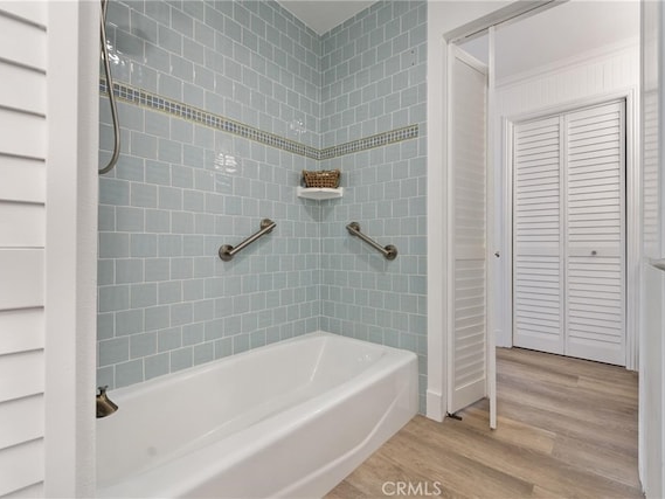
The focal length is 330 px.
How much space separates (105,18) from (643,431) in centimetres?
279

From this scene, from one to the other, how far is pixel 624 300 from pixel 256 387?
10.1 feet

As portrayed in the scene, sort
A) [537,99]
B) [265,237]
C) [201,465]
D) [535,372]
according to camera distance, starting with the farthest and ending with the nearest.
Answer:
[537,99] → [535,372] → [265,237] → [201,465]

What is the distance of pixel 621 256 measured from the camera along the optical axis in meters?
2.85

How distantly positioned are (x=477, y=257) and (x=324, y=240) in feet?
3.47

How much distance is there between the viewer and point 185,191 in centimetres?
173

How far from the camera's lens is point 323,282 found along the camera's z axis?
2498 millimetres

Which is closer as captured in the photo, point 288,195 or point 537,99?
point 288,195

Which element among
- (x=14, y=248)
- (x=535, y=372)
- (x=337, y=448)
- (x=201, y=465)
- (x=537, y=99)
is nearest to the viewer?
(x=14, y=248)

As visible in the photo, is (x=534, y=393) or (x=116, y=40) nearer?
(x=116, y=40)

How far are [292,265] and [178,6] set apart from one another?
5.10 feet

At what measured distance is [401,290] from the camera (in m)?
2.09

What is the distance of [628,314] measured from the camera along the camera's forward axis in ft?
9.17

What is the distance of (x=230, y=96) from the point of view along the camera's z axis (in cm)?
193

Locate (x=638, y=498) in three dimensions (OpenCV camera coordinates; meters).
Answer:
(1.21, 0.98, 1.31)

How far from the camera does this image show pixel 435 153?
194 cm

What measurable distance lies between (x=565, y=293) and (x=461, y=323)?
1830 mm

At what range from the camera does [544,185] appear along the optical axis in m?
3.26

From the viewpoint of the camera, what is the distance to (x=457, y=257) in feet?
6.46

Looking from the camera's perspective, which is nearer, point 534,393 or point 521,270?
point 534,393

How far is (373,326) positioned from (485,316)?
2.40 feet

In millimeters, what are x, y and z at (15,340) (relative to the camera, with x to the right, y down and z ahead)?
(-528, 152, 560)

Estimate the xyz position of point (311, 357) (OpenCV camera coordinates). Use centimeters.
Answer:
(-14, 72, 223)
